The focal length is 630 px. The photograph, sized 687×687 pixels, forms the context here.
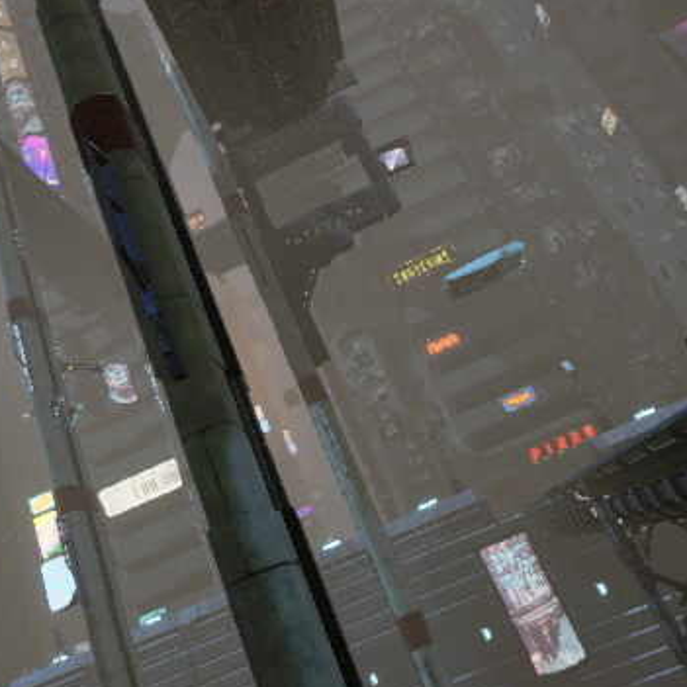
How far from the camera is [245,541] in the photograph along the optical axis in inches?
267

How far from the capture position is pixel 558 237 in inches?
2030

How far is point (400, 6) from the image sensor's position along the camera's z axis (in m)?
61.1

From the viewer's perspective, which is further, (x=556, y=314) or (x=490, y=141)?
(x=490, y=141)

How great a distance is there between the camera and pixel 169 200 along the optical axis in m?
9.57

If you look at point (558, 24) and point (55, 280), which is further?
point (558, 24)

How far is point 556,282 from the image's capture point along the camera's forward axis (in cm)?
5025

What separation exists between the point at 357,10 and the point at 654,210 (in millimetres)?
30933

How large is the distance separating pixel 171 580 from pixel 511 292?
109 feet

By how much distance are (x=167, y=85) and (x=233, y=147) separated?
146 feet

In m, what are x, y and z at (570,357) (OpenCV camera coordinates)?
(16.55, 1.14, 48.38)

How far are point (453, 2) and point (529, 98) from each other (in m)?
12.0

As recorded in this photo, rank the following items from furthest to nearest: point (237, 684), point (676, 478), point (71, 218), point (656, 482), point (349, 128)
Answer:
1. point (71, 218)
2. point (237, 684)
3. point (349, 128)
4. point (656, 482)
5. point (676, 478)

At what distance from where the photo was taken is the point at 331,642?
722 centimetres

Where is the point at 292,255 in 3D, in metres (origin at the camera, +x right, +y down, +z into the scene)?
(-2.28, -3.69, 26.67)

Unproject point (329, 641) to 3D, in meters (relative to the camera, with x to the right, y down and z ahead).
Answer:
(-0.19, 3.51, 7.23)

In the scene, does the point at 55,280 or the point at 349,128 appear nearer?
the point at 349,128

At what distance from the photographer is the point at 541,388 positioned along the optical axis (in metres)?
44.8

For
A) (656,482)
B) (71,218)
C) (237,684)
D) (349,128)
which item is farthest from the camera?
(71,218)

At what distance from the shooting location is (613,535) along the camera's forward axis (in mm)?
20310

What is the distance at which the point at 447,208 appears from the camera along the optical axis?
50.6m

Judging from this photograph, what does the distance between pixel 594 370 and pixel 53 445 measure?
36.5 metres

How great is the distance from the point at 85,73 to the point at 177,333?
15.3ft
